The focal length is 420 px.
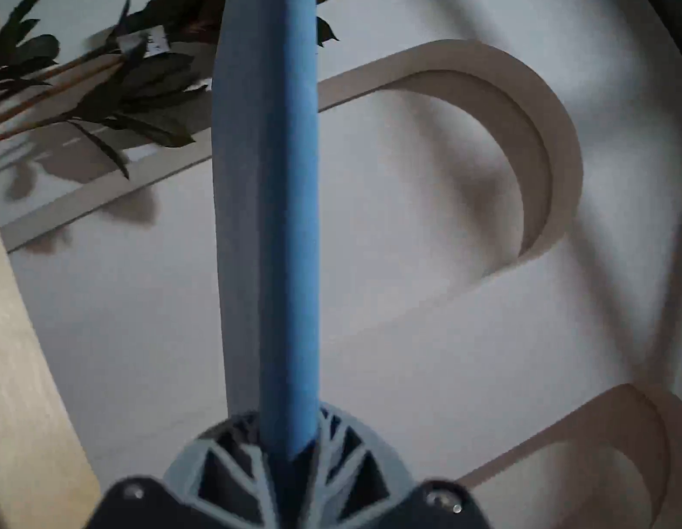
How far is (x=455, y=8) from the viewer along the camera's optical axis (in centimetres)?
145.6

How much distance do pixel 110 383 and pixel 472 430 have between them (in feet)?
3.854

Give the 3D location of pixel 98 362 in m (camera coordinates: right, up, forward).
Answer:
(-0.806, -0.325, 1.290)

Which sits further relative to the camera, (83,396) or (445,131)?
(445,131)

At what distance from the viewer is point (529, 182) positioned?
5.295 feet

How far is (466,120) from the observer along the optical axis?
1.617 meters

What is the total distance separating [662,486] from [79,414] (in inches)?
88.64

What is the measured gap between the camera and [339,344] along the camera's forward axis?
1.412 m

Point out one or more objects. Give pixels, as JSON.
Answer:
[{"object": "blue notebook", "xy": [283, 164]}]

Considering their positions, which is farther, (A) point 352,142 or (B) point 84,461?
(A) point 352,142

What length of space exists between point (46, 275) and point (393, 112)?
4.504ft

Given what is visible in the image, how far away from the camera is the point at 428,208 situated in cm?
154.1

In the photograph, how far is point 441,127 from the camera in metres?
1.597

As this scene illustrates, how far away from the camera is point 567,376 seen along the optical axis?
1325mm

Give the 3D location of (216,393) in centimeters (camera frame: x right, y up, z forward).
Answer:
(-40.7, -42.7, 133.1)

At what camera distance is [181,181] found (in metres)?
1.427

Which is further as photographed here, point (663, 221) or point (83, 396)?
point (663, 221)

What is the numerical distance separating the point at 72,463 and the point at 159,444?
0.910 m
